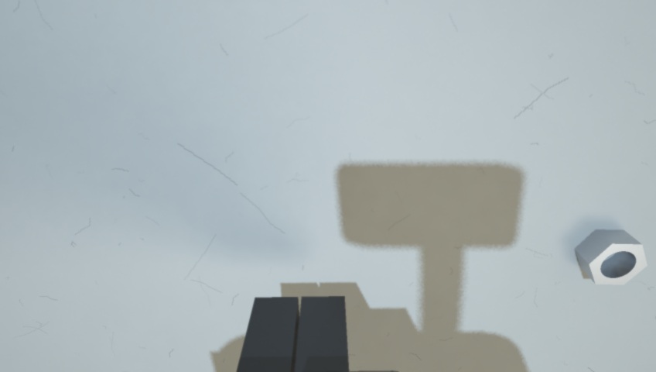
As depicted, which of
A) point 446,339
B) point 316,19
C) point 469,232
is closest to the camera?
point 316,19

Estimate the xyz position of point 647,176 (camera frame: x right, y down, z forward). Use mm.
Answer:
(98, -3, 117)

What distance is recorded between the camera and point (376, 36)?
10.0 cm

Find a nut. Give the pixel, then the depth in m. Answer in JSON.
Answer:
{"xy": [615, 264], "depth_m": 0.127}

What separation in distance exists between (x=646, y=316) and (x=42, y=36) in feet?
0.720

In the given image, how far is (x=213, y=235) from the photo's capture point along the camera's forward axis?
12.9 centimetres

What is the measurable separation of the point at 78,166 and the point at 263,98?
0.064 meters

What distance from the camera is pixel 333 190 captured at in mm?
121

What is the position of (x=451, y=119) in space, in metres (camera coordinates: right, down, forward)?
(0.036, -0.019, 0.110)

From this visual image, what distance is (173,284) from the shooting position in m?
0.139

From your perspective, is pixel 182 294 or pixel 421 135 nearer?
pixel 421 135

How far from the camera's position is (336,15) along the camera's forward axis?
3.87 inches

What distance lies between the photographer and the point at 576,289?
0.448ft

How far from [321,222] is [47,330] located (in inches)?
4.78

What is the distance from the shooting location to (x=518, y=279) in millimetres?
135

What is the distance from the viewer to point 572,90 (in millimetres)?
106

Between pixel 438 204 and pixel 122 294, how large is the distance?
120 mm

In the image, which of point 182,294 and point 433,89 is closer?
point 433,89
